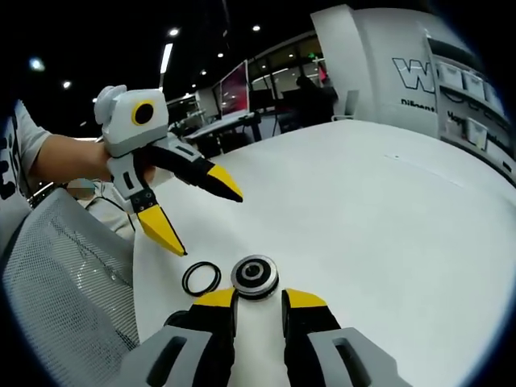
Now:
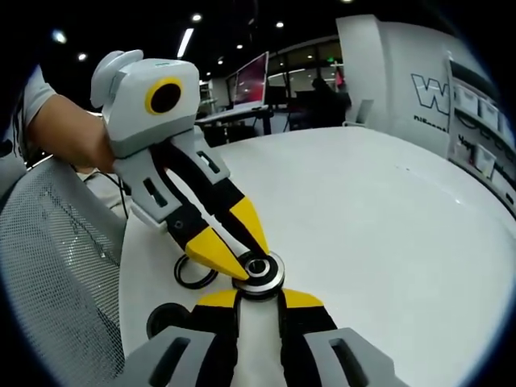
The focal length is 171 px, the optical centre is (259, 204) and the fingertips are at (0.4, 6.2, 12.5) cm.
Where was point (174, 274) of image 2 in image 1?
[182, 285]
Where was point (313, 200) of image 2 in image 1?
[304, 201]
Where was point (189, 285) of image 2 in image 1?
[196, 294]
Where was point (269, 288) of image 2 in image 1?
[263, 289]
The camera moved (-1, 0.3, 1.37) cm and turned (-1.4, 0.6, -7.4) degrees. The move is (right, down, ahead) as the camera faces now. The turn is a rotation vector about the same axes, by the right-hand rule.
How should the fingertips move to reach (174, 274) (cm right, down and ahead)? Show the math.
Match in image 1: (182, 285)
Lens distortion: too large to triangulate
Depth by eye ≈ 14.2 cm
Right of the camera ≈ -8.3 cm
Down from the camera ≈ 6.8 cm
From the fingertips = (right, down, depth) - fingertips = (-8.3, 6.8, 14.2) - (0.4, 6.2, 12.5) = (-8.7, 0.6, 1.7) cm
Between the fingers? no
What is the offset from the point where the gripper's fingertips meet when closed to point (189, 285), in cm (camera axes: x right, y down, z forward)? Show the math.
Match in image 1: (196, 294)
Lens distortion: too large to triangulate
Depth by eye ≈ 13.2 cm
Right of the camera ≈ -6.3 cm
Down from the camera ≈ 7.3 cm
From the fingertips = (right, down, depth) - fingertips = (-6.3, 7.3, 13.2) - (0.4, 6.2, 12.5) = (-6.7, 1.1, 0.7) cm
Between the fingers? no
